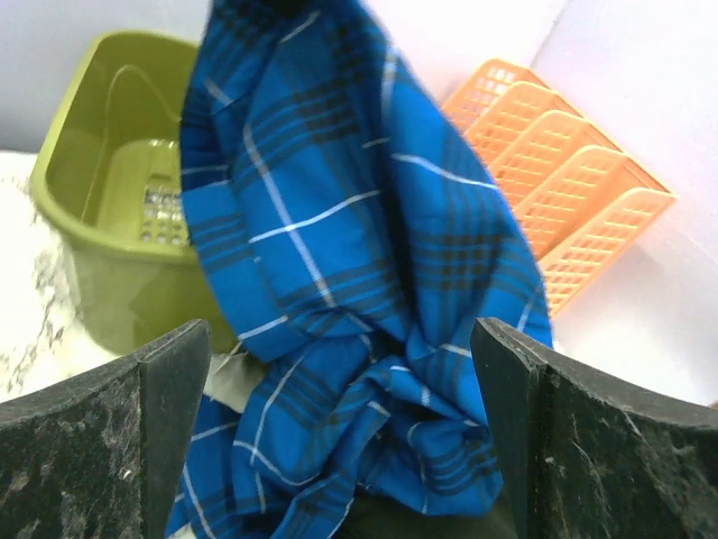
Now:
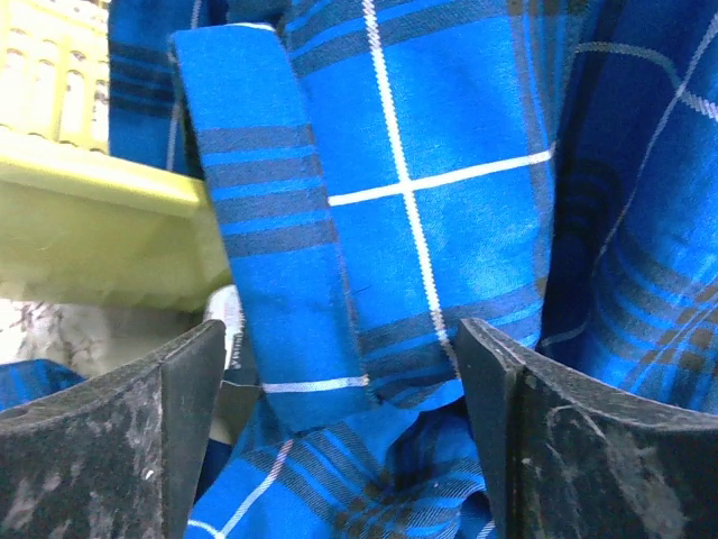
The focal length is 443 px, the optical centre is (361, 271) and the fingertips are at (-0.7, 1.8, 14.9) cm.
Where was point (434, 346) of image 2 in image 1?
[320, 298]
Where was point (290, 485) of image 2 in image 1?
[283, 409]
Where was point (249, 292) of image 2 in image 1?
[218, 290]
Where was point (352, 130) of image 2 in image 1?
[258, 208]
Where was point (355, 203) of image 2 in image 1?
[263, 239]
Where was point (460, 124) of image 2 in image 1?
[309, 194]
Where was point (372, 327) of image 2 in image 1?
[284, 294]
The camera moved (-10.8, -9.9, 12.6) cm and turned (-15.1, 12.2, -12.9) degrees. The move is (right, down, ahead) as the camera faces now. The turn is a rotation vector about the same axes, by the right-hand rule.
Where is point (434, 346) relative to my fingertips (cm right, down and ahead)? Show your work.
Same point in image 1: (320, 298)
Lens distortion: small
Corrected for the turn = (320, 298) rotated by (15.1, -12.2, 12.9) degrees = (228, 157)
Disparity in x = 228 - 434 = -206 px
Pixels from centre = 228 - 361 = -133 px
Depth = (focal length * move right - pixels from centre * move ahead) / disparity = (443 * (-10.8) - (-133) * 12.6) / (-206) = (-4784.4 - (-1675.8)) / (-206) = -3108.6 / (-206) = 15.1 cm
Right of the camera = (x - centre x) * depth / focal length = (434 - 361) * 15.1 / 443 = 2.5 cm
Down from the camera = (y - centre y) * depth / focal length = (346 - 271) * 15.1 / 443 = 2.6 cm
From the fingertips = (right, down, depth) - fingertips = (2.5, 2.6, 15.1) - (-0.7, 1.8, 14.9) = (3.2, 0.8, 0.2) cm
If I closed now, would that point be between the fingertips? maybe
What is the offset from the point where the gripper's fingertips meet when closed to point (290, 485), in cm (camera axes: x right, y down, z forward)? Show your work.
Same point in image 1: (283, 409)
Lens distortion: small
Corrected for the turn = (283, 409) rotated by (15.1, -12.2, 12.9) degrees = (169, 262)
Disparity in y = 262 - 485 = -223 px
Pixels from centre = 262 - 271 = -9 px
Depth = (focal length * move down - pixels from centre * move ahead) / disparity = (443 * (-9.9) - (-9) * 12.6) / (-223) = (-4385.7 - (-113.4)) / (-223) = -4272.3 / (-223) = 19.2 cm
Right of the camera = (x - centre x) * depth / focal length = (290 - 361) * 19.2 / 443 = -3.1 cm
Down from the camera = (y - centre y) * depth / focal length = (485 - 271) * 19.2 / 443 = 9.3 cm
From the fingertips = (right, down, depth) - fingertips = (-3.1, 9.3, 19.2) - (-0.7, 1.8, 14.9) = (-2.4, 7.5, 4.3) cm
If I closed now, would that point be between the fingertips? no
